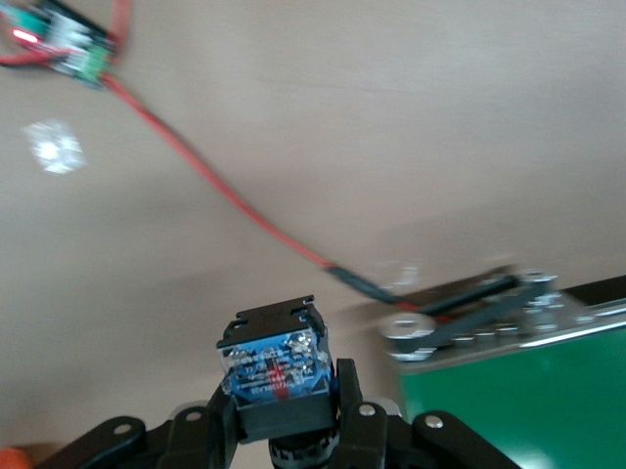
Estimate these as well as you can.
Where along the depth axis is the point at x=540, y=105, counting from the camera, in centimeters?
25.8
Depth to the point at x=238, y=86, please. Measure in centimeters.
24.4
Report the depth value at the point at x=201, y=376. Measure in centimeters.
30.0
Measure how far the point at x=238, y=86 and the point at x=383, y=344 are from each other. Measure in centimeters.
21.8
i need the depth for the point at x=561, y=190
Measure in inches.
10.8
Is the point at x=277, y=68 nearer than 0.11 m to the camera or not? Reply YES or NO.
NO
